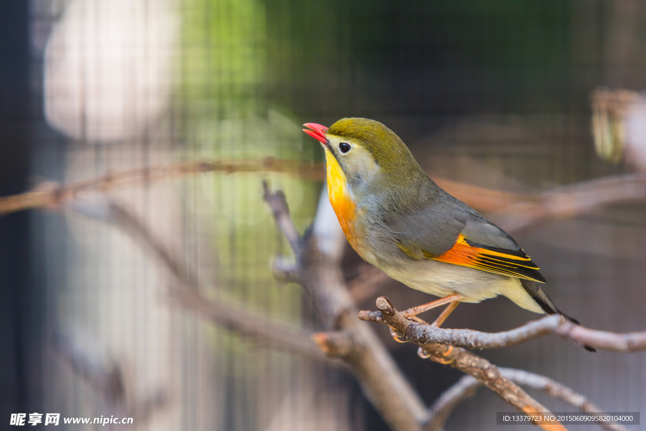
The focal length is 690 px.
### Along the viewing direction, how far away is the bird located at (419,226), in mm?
259

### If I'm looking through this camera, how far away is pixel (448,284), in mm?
257

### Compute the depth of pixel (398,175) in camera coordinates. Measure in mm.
258

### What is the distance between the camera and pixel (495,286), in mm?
262

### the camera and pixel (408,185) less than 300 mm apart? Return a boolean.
True

